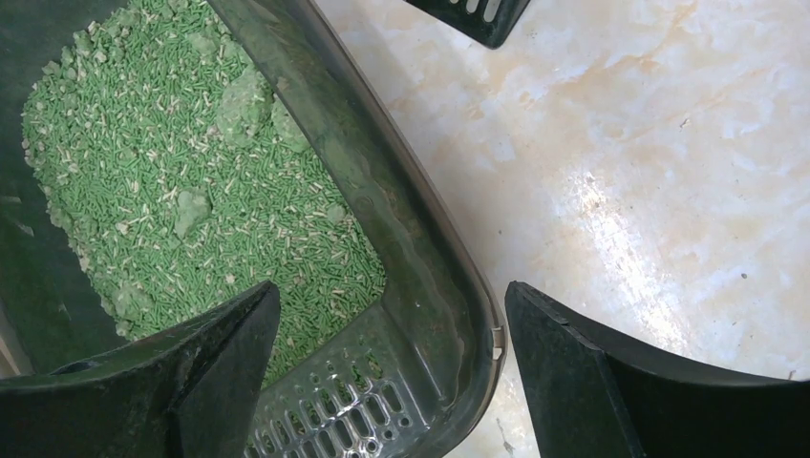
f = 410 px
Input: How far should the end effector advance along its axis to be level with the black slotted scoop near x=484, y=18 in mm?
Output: 157
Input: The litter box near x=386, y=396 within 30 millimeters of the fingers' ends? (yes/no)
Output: No
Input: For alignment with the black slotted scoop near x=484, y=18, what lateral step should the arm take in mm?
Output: right by 49
